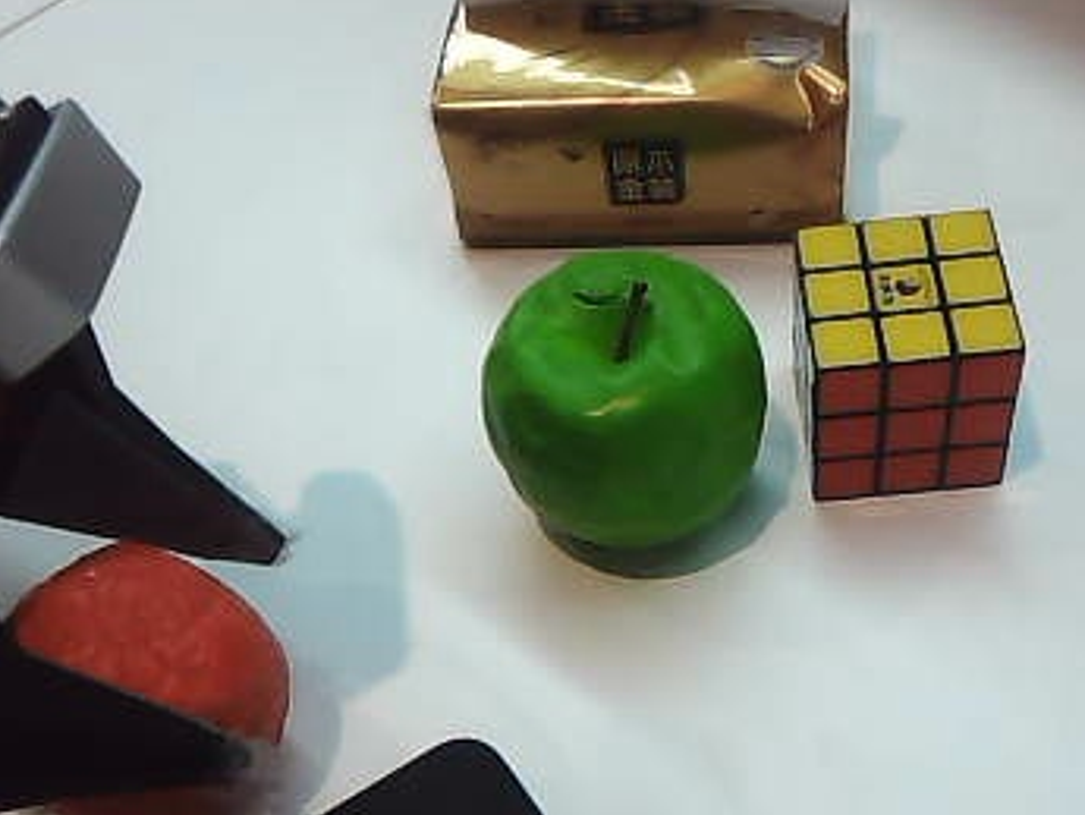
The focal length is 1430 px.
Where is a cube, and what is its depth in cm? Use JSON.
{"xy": [910, 341], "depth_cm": 38.8}
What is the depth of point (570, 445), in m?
0.377
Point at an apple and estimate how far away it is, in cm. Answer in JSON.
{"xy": [624, 388], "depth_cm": 37.3}
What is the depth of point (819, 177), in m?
0.469
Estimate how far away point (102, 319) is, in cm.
50.0
